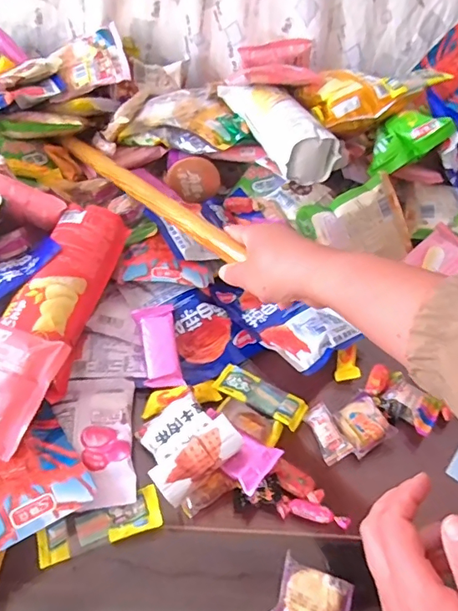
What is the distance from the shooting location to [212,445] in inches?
15.67

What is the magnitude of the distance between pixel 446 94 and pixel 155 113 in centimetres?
46.4

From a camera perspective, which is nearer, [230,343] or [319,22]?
[230,343]

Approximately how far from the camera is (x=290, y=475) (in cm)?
43.2

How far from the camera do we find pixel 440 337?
0.957ft

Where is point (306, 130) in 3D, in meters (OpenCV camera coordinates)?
(0.091, -0.205, 0.555)

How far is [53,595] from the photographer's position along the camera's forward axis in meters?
0.720

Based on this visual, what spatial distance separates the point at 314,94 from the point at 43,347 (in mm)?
496

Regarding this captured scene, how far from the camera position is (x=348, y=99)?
626mm

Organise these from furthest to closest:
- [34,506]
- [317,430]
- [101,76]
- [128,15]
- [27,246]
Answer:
1. [128,15]
2. [101,76]
3. [27,246]
4. [317,430]
5. [34,506]

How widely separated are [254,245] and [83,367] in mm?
222

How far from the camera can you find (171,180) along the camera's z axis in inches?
26.36

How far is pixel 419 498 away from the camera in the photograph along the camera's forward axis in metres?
0.303

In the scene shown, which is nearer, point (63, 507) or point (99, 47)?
point (63, 507)

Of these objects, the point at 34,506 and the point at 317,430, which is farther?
the point at 317,430

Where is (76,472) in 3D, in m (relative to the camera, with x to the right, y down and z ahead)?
(-0.132, 0.145, 0.412)

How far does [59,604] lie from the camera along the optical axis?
722 mm

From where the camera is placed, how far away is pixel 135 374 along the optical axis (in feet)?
1.654

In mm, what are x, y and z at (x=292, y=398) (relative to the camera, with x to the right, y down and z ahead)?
(66, 97, 495)

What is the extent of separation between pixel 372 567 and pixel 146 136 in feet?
1.974

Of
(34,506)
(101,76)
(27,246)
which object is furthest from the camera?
(101,76)

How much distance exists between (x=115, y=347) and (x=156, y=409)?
85 mm

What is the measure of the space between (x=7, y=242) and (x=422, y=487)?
47.2 cm
